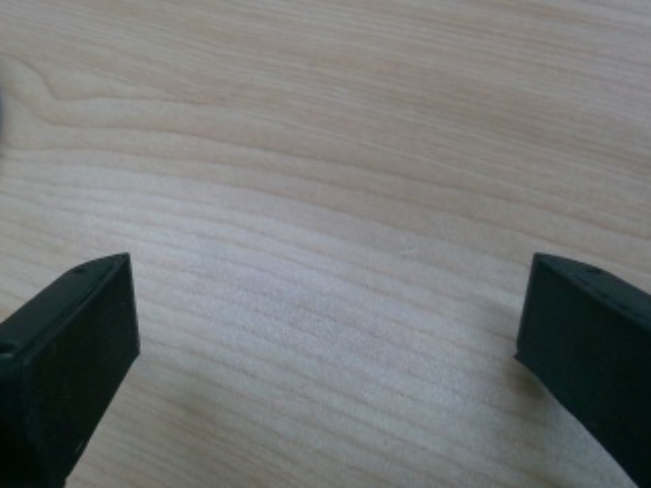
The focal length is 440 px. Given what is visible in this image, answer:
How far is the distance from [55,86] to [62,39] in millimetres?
26

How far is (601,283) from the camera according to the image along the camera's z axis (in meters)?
0.08

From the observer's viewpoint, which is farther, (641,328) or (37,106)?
(37,106)

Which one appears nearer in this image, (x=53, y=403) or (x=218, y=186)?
(x=53, y=403)

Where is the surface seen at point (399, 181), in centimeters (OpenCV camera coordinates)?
(2.1, -1.8, 13.2)

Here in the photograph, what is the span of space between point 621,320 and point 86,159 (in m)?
0.15

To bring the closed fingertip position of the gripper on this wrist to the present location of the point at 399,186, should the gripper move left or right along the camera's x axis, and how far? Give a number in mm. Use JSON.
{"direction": "right", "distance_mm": 22}

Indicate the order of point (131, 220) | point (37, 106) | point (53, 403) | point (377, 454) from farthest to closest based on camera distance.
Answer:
1. point (37, 106)
2. point (131, 220)
3. point (377, 454)
4. point (53, 403)

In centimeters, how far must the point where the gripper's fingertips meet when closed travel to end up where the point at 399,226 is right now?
2.7

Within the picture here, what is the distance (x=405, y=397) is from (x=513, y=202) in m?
0.06

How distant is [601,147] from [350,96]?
0.246 ft

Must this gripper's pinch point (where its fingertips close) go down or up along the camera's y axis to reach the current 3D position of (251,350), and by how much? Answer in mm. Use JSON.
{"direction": "down", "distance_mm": 21}

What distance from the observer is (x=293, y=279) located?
0.396 feet

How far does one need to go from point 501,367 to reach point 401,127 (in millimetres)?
75

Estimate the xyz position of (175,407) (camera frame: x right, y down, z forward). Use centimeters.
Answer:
(-3.8, 4.1, 10.8)

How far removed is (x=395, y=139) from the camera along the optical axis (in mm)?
138

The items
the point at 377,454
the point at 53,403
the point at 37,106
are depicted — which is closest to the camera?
the point at 53,403

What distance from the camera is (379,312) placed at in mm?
116

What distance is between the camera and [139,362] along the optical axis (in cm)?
11.4

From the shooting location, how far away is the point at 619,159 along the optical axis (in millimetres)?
130

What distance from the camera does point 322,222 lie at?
128mm

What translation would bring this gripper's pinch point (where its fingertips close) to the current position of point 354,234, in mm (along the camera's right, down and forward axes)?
(8, -9, 13)

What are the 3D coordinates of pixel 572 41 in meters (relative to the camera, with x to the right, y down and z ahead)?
(0.080, -0.066, 0.150)

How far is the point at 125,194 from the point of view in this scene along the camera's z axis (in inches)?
5.37

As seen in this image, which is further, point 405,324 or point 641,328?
point 405,324

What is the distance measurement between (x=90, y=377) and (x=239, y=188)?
0.08 meters

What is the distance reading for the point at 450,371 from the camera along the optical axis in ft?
0.36
